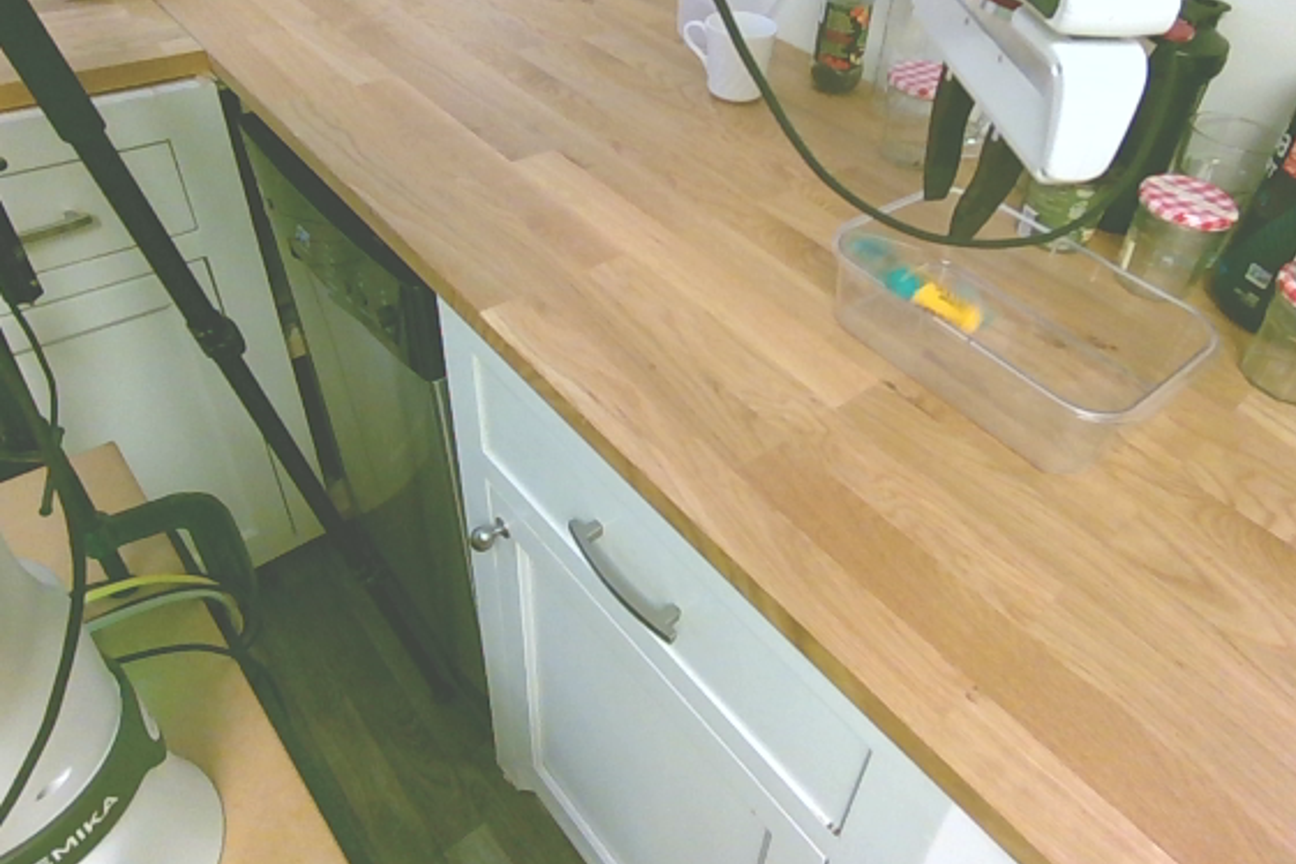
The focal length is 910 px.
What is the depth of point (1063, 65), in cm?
44.6
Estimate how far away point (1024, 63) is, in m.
0.492
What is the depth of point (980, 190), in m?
0.563
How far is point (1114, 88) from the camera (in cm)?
45.0
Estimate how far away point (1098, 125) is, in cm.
46.0
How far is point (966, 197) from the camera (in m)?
0.573
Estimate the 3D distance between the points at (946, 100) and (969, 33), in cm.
5.5
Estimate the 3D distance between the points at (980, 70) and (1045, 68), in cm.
6.1
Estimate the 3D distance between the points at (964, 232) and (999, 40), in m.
0.129
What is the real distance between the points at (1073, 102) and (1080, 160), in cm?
3.5
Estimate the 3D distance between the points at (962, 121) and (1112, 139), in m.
0.133
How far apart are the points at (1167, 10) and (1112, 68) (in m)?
0.036
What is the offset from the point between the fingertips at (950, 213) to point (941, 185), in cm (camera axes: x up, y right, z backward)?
1.9, -0.5, -0.5
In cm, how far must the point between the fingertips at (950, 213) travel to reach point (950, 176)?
2.5
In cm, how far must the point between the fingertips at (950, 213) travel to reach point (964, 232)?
2.7
